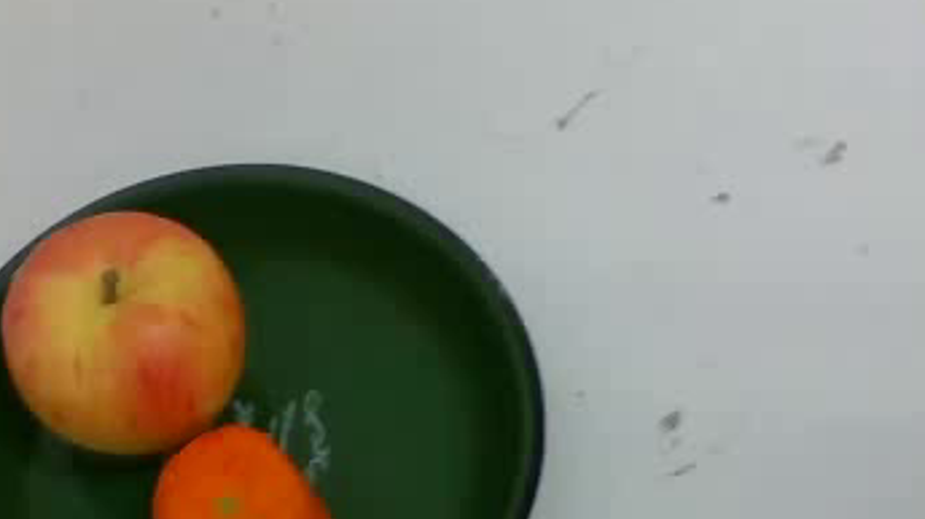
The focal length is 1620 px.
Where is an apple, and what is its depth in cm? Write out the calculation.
Pixel: (122, 318)
Edges: (122, 213), (122, 453)
Span in the image = 453 − 213 = 240 px
Real span ≈ 8.3 cm
Distance from the camera = focal length × real span / span in the image = 1620 × 8.3 / 240 = 56.0 cm
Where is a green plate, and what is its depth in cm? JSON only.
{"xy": [391, 372], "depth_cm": 59.6}
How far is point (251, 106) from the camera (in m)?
0.67
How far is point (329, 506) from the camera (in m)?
0.58
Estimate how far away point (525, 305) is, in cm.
61.0
